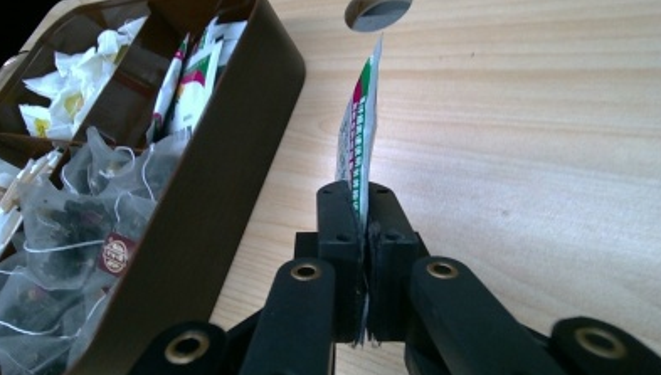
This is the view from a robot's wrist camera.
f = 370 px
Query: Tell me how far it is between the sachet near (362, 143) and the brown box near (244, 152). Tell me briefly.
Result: Just about 0.131 m.
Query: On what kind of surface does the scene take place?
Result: The scene takes place on a light-coloured surface with a wood-grain appearance.
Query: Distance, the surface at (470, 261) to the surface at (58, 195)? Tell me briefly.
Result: Around 0.214 m, point to point.
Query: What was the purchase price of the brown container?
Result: The photo cannot show its price.
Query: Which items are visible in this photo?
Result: The photo shows a black gripper holding a thin printed packet, a brown compartmented container, mesh tea bags with strings, and several other small packets.
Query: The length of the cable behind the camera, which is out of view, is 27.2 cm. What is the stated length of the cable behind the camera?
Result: The stated length of the cable is 27.2 cm.
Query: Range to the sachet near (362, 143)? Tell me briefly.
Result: Roughly 0.092 m from the viewpoint.
